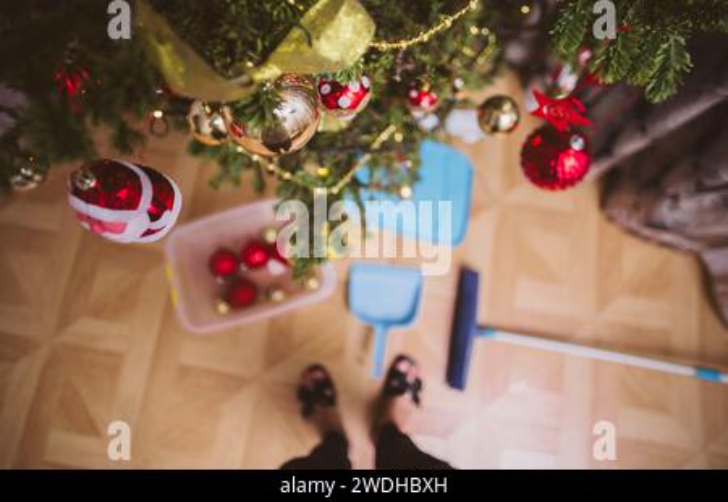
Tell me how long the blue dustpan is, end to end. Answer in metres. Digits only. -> 0.29
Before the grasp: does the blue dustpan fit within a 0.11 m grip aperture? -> Nope.
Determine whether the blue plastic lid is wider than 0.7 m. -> Nope.
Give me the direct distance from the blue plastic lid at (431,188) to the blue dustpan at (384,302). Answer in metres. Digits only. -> 0.32
